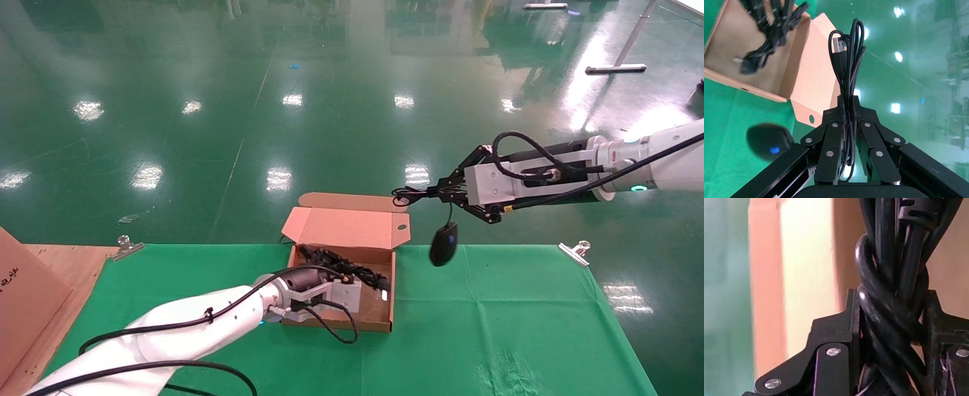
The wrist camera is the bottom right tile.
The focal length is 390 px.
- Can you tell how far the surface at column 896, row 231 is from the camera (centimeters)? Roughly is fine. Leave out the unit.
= 14
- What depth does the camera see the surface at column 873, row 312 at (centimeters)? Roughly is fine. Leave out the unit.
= 14
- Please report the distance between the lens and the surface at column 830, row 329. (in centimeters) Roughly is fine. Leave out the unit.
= 13
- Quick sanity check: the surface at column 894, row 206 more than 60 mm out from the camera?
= Yes
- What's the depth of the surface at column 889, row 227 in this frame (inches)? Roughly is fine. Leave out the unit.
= 6
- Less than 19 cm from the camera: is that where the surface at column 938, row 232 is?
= Yes
